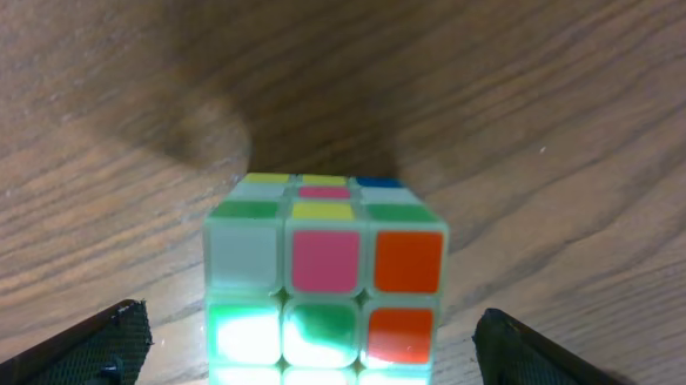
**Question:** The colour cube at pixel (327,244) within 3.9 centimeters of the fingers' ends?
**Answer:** yes

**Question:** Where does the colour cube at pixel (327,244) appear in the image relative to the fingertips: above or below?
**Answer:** above

